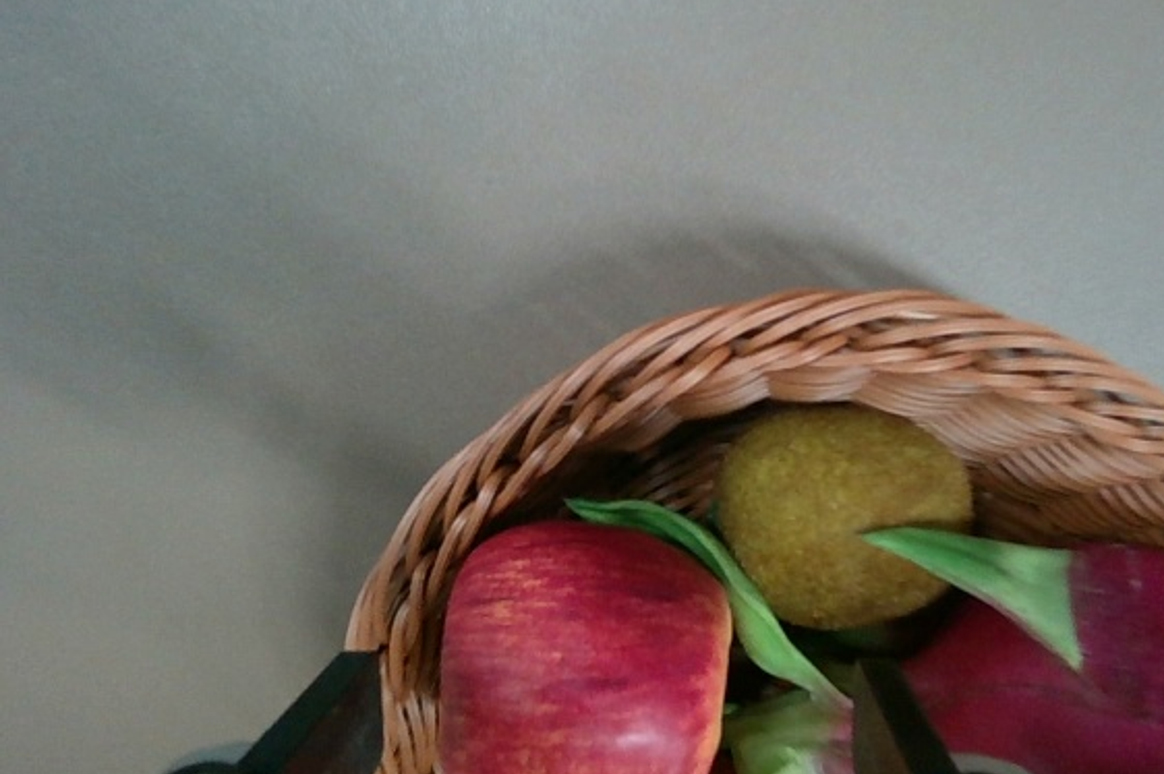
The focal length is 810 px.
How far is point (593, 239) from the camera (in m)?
0.234
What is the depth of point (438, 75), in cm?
22.2
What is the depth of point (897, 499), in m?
0.190
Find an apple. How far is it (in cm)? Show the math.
Pixel: (583, 686)
Edge pixels: (439, 674), (721, 707)
Apparent span = sqrt((721 - 439)**2 + (707 - 674)**2) = 284 px
Physical span ~ 5.9 cm
Depth = focal length * physical span / apparent span = 810 * 5.9 / 284 = 16.8 cm
